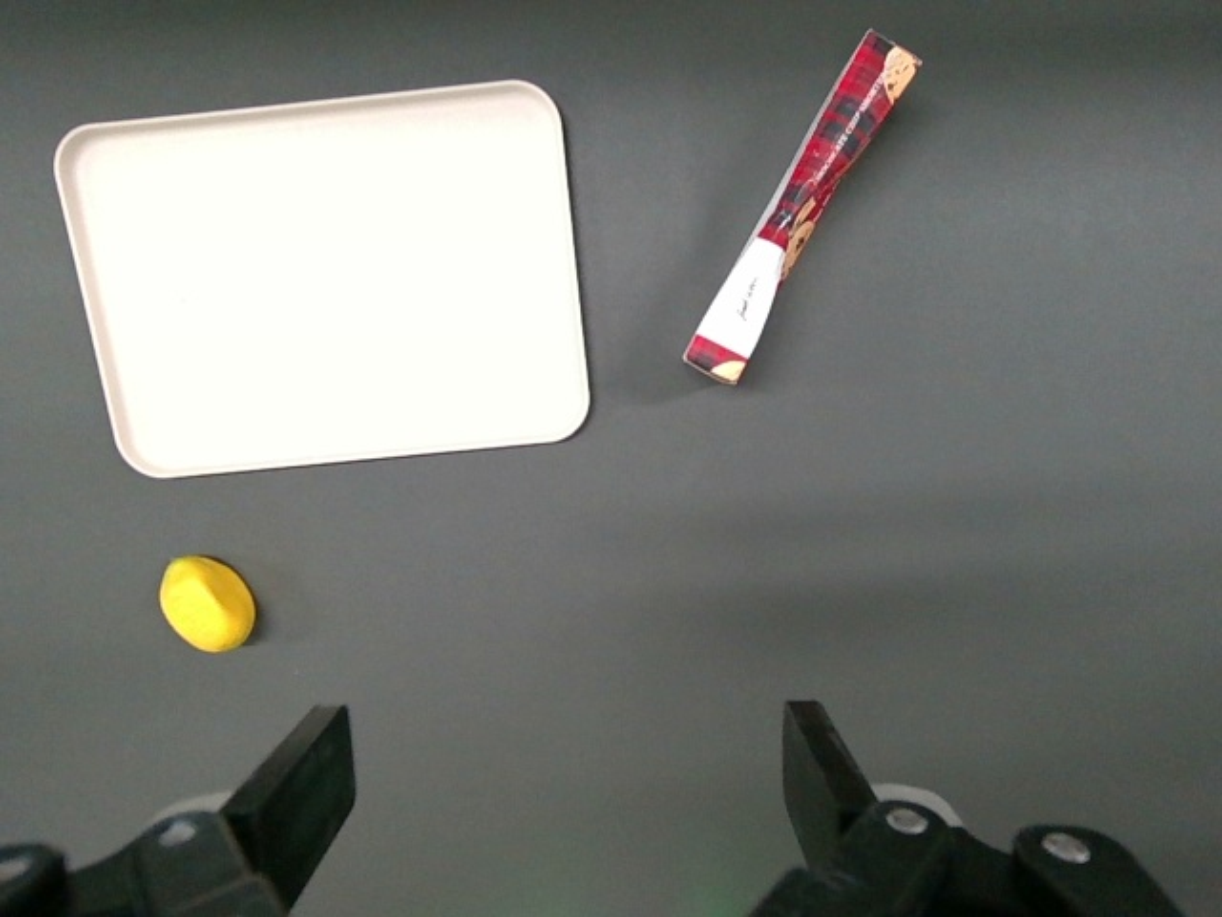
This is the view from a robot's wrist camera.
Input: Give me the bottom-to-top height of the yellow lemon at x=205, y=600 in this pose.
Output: 0.033m.
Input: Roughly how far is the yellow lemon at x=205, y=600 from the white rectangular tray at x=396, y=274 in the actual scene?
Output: 0.304m.
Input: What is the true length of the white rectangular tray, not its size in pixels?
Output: 0.388m.
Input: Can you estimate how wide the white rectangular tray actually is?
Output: 0.273m.
